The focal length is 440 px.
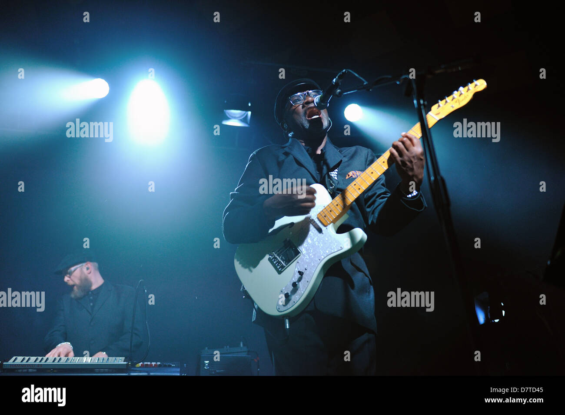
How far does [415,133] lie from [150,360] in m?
2.71

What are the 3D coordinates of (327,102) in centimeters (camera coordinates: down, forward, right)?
(-57, 238, 25)

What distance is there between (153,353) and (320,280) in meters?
1.82

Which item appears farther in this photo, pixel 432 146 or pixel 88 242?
pixel 88 242

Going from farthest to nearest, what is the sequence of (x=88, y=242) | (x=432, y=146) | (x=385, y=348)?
(x=88, y=242), (x=385, y=348), (x=432, y=146)

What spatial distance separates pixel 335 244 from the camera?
261cm

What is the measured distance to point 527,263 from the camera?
3.34 m

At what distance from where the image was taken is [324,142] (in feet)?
10.6

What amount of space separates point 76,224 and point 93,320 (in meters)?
0.97

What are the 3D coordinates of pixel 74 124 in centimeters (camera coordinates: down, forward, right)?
(-70, 374, -177)

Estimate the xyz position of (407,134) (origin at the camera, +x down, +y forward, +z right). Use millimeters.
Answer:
(-431, 2576, 730)

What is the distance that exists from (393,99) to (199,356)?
2459mm

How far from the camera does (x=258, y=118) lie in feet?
11.8

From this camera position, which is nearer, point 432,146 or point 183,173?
point 432,146

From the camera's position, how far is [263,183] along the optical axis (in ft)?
10.2

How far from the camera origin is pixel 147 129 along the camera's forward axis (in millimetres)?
3684

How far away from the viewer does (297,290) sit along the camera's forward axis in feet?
8.57

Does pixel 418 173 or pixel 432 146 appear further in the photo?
pixel 418 173

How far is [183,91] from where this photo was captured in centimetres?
367

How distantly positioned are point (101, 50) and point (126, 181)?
3.57ft

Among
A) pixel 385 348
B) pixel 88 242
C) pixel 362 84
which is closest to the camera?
pixel 362 84

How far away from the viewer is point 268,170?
10.3 feet

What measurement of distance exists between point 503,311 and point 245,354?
69.9 inches
